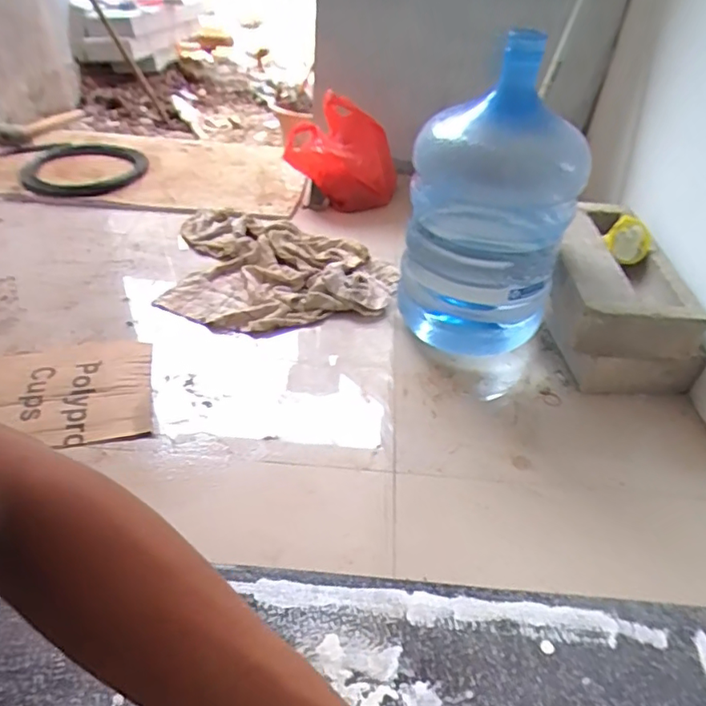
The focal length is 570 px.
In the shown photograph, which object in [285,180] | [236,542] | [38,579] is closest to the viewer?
[38,579]

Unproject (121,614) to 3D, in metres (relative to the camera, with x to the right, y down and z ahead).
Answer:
(-0.117, 0.133, 0.288)

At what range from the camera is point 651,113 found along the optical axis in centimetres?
114.9

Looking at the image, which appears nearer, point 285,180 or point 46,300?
point 46,300

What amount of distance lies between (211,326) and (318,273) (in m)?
0.237

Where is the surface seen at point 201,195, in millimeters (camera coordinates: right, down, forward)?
(-366, -382, 1374)

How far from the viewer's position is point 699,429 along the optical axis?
0.883 meters

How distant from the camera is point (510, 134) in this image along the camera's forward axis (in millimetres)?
833

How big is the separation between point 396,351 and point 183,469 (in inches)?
16.14

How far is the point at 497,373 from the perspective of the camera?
0.970 meters

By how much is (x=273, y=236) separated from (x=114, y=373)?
1.522 feet

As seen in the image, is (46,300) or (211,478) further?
(46,300)

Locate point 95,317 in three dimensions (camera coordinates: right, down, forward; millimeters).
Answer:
(-451, -62, 996)

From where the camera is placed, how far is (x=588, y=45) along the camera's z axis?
49.27 inches

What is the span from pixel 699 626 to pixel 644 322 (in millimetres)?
410

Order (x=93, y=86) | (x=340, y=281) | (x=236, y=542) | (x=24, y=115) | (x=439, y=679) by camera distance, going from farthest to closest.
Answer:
1. (x=93, y=86)
2. (x=24, y=115)
3. (x=340, y=281)
4. (x=236, y=542)
5. (x=439, y=679)

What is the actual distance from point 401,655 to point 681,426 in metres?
0.579

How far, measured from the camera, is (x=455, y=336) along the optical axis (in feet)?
3.267

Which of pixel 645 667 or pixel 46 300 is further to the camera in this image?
pixel 46 300

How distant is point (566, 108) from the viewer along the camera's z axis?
1326 mm

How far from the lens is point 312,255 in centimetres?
119.2

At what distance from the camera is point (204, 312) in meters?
1.043

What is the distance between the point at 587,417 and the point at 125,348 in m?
0.758
